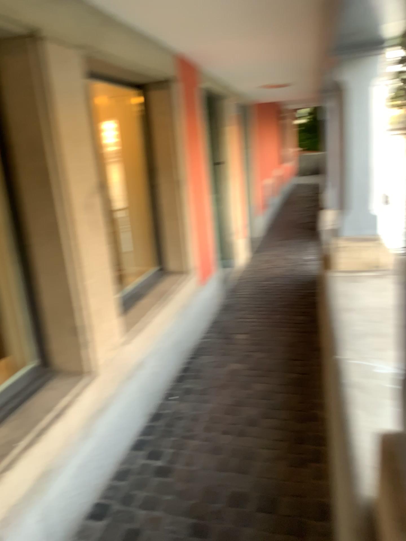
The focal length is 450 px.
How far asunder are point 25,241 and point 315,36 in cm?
228

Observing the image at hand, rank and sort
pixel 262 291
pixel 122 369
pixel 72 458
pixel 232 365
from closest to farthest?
pixel 72 458, pixel 122 369, pixel 232 365, pixel 262 291

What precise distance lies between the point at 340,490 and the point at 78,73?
176cm

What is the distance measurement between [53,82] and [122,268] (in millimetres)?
1932

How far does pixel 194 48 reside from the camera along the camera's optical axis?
9.75ft

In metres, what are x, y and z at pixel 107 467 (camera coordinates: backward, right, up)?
(-2.04, -0.44, -0.90)

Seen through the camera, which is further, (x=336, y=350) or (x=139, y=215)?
(x=139, y=215)

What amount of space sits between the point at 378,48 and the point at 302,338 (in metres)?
1.97

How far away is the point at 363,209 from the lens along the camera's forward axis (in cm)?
238

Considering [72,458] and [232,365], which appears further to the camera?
[232,365]

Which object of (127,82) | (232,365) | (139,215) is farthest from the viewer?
(139,215)

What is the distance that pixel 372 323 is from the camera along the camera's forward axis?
1.76m

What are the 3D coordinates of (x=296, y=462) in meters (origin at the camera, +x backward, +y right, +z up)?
(-2.06, 0.42, -0.89)

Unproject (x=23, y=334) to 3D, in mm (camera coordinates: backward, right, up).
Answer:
(-2049, -827, -298)

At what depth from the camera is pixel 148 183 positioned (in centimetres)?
338

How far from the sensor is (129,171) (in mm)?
3424

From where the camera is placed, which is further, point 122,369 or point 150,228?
point 150,228

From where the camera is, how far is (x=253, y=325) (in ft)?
11.9

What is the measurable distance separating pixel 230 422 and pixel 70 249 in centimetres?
126

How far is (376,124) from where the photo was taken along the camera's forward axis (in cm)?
227

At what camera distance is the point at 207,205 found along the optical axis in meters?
3.75

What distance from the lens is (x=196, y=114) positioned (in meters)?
3.29

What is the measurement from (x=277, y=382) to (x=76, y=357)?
1.31 metres
